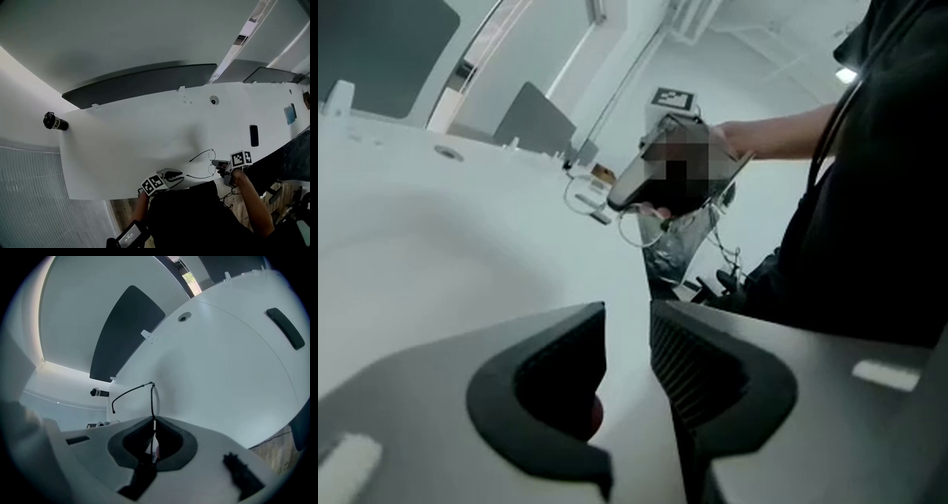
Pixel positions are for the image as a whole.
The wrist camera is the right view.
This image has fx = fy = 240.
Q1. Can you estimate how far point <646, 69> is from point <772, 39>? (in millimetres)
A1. 1853 mm

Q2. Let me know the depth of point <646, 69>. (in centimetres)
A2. 254.6 cm

